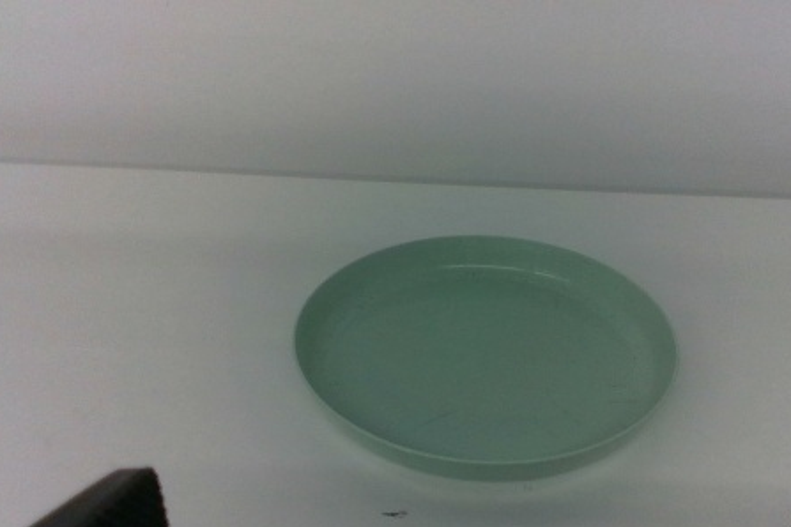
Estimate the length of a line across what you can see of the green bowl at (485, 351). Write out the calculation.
True size ≈ 18.9 cm
Edges: (298, 358), (675, 358)
Size in pixels = 675 − 298 = 377 px
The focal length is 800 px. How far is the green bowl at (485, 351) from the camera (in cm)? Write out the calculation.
Distance from the camera = focal length × true size ÷ size in pixels = 800 × 18.9 ÷ 377 = 40.1 cm
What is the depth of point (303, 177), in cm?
63.4
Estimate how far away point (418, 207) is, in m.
0.55
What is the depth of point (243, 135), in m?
0.62
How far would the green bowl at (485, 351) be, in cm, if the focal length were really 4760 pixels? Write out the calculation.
Distance from the camera = focal length × true size ÷ size in pixels = 4760 × 18.9 ÷ 377 = 238.6 cm
